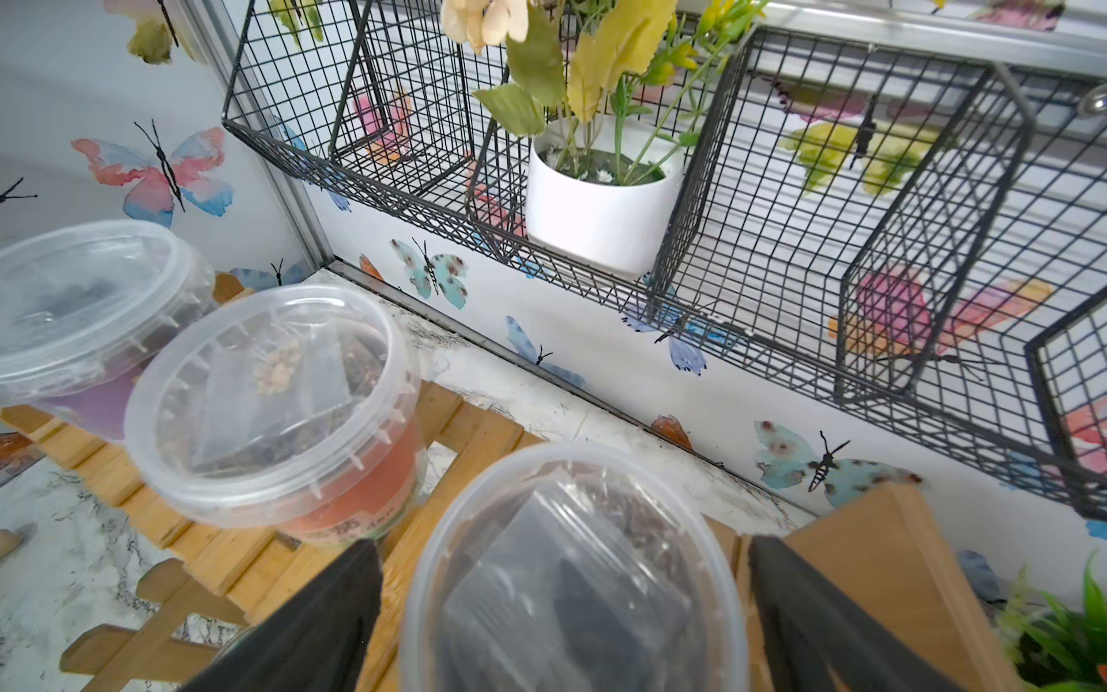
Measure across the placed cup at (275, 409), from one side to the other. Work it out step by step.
Actual span: about 6.7 cm
Opposite edges: (275, 289), (275, 525)
Apparent span = 525 - 289 = 236 px
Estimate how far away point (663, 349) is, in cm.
43.4
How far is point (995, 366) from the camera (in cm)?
28.0
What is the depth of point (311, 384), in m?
0.11
